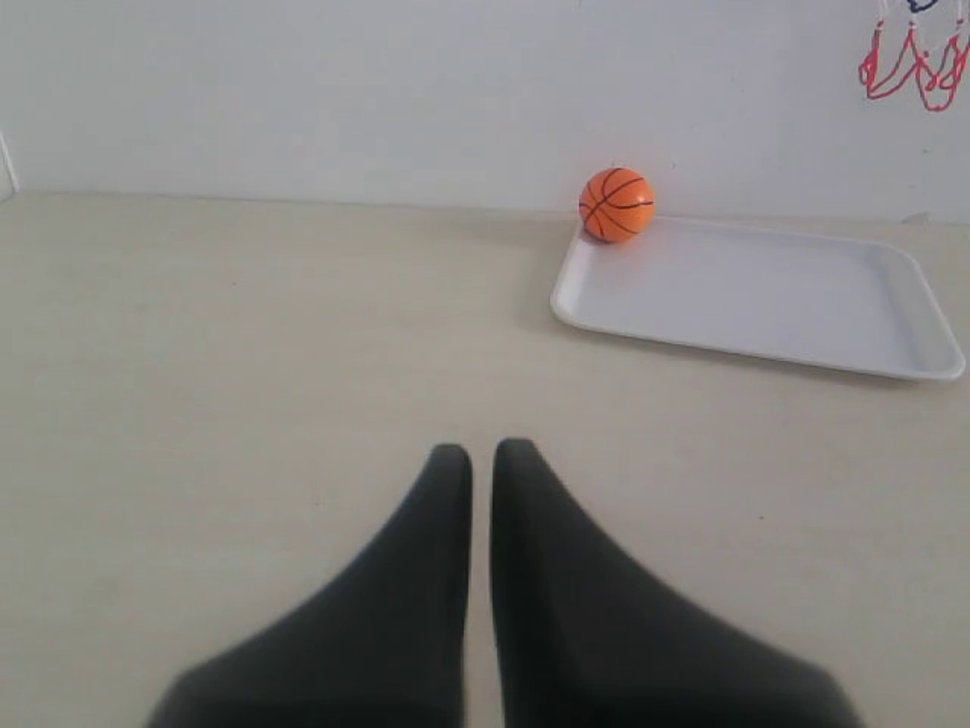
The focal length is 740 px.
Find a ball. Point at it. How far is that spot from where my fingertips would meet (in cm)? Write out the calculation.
Where the fingertips would meet: pixel (492, 529), depth ~ 12.0 cm
Ball: pixel (617, 205), depth ~ 59.6 cm
Forward = object depth - fingertip depth = 59.6 - 12.0 = 47.6 cm
Right of the fingertips ~ 10.6 cm
Down from the fingertips ~ -13.1 cm
Straight-line distance = sqrt(forward**2 + right**2 + down**2) = sqrt(47.6**2 + 10.6**2 + (-13.1)**2) = 50.5 cm
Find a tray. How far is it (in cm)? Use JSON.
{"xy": [757, 296], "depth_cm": 55.2}
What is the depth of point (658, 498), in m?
0.381
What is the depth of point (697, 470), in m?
0.399
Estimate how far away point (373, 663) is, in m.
0.058
